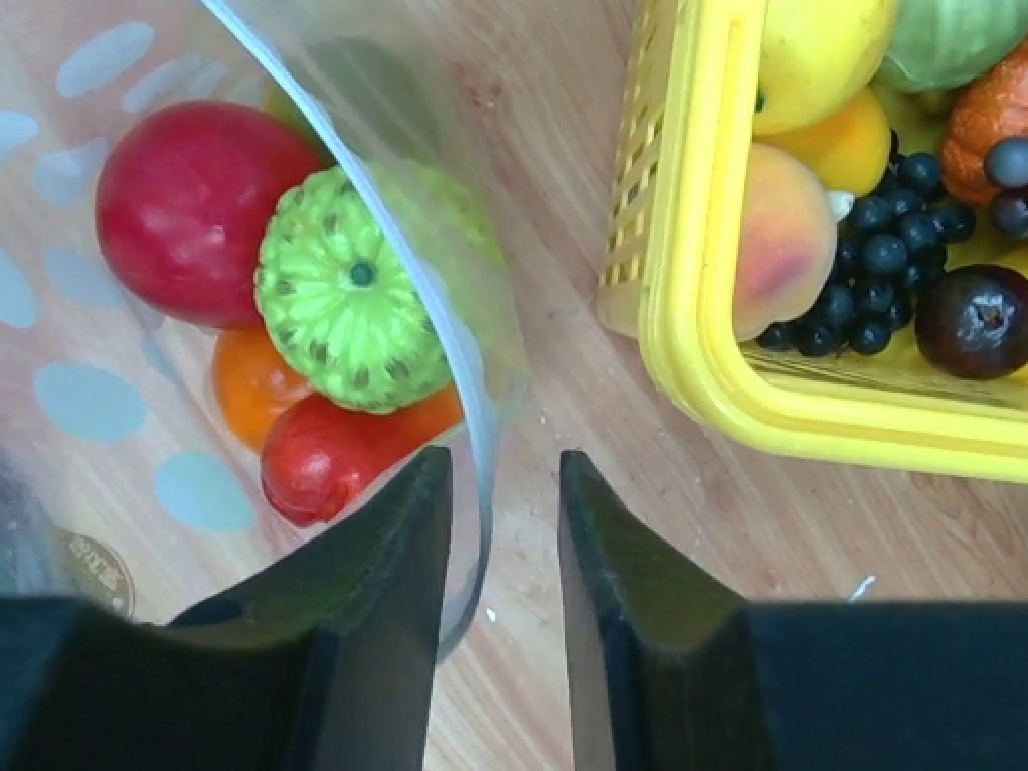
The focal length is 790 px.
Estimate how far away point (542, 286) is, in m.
0.377
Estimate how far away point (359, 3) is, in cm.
36.4
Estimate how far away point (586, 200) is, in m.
0.380
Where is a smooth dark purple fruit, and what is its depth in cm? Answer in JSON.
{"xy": [982, 317], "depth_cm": 32.7}
